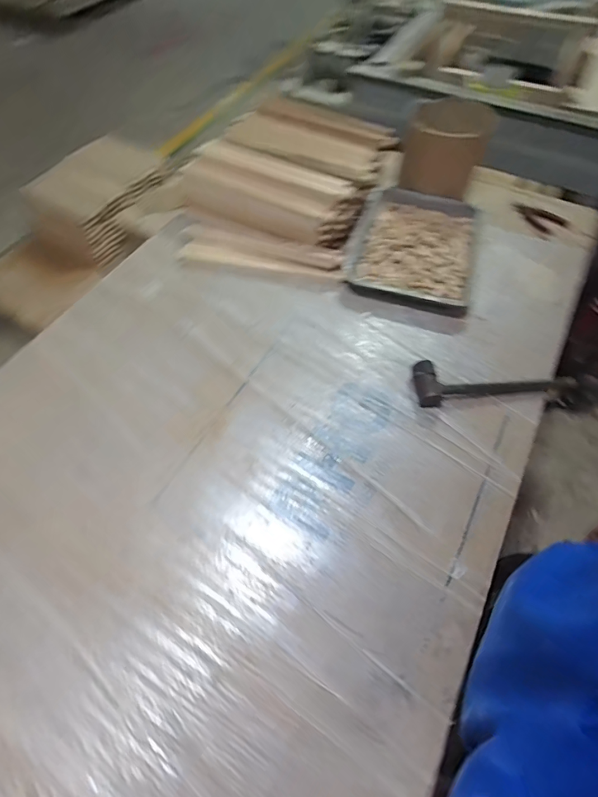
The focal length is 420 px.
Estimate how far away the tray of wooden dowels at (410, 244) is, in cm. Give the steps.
Edge pixels: (348, 244), (473, 273)
True span ≈ 31.8 cm
Span in the image = √((473 − 348)² + (273 − 244)²) = 128 px
Distance = focal length × true span / span in the image = 420 × 31.8 / 128 = 104.3 cm
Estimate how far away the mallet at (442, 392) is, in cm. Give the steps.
Edge pixels: (412, 384), (578, 384)
True span ≈ 33.5 cm
Span in the image = 578 − 412 = 166 px
Distance = focal length × true span / span in the image = 420 × 33.5 / 166 = 84.8 cm
